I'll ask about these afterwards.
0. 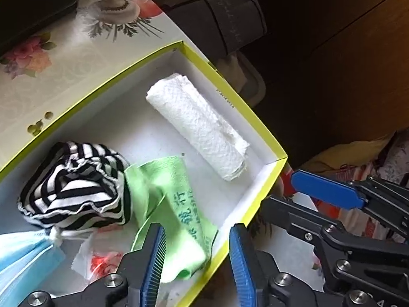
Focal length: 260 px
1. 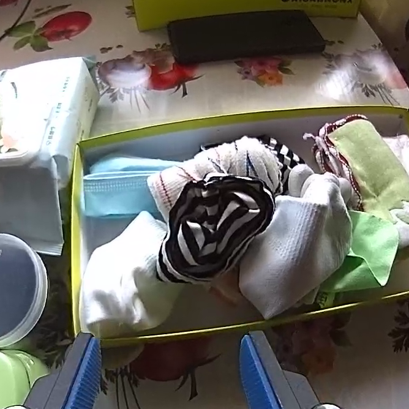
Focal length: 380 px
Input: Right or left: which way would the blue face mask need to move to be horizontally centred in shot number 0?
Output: right
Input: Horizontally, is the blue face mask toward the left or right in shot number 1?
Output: left
